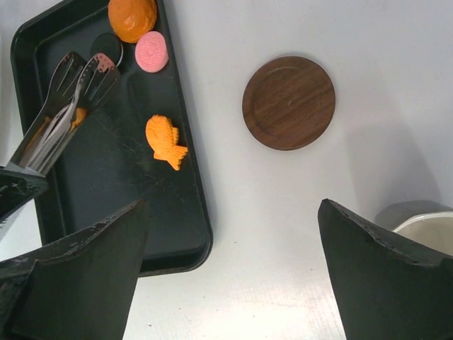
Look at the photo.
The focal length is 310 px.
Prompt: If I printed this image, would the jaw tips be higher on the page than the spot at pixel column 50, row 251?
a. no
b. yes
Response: b

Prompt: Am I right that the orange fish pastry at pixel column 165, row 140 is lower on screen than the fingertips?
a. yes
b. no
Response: b

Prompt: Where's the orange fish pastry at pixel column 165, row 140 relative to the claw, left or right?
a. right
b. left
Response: b

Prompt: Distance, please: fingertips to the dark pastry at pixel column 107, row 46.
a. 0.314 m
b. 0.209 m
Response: a

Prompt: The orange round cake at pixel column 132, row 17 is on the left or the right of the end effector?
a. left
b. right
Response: a

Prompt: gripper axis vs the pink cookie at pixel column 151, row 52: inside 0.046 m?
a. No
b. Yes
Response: a

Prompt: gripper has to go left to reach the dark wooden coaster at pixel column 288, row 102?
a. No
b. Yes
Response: a

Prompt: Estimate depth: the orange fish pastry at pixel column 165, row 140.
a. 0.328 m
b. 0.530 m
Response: a

